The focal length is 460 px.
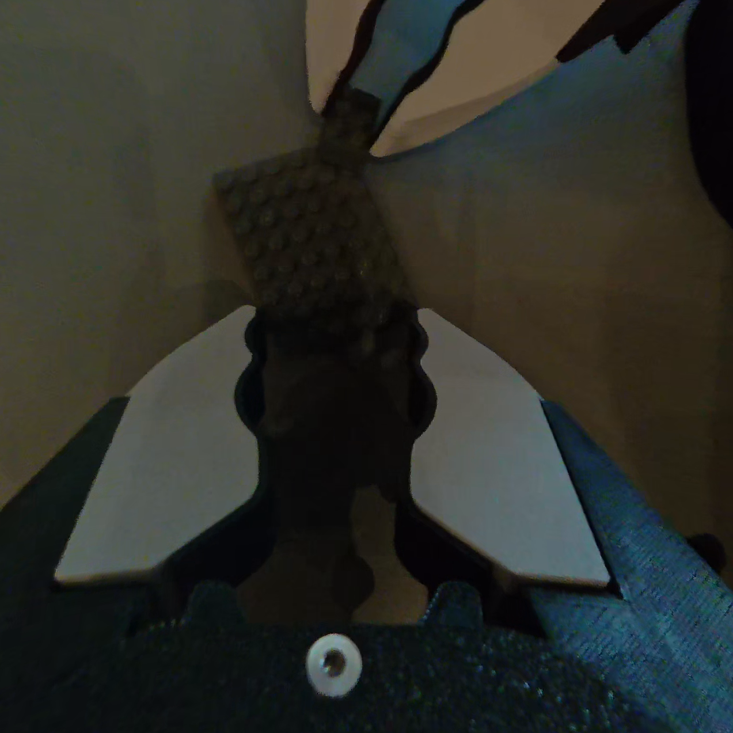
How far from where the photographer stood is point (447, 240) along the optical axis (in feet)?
0.53

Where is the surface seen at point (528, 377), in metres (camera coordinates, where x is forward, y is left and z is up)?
(0.162, -0.054, -0.003)

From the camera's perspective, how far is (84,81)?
142 millimetres

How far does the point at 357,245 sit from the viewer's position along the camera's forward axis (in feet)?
0.49

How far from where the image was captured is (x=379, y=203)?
0.16m

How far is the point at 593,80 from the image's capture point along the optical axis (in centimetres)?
17.9

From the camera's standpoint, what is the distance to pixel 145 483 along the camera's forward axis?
0.07 metres

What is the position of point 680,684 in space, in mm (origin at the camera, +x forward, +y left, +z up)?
(56, -35, -35)

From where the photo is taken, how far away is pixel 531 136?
171mm

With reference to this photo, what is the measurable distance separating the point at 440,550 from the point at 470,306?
0.342 ft

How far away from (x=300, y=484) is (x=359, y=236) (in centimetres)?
8.1

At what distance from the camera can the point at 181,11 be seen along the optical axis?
5.90 inches

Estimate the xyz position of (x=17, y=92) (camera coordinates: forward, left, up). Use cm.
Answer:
(13.7, 11.1, 8.7)

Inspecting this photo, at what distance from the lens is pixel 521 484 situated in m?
0.08

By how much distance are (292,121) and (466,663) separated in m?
0.16
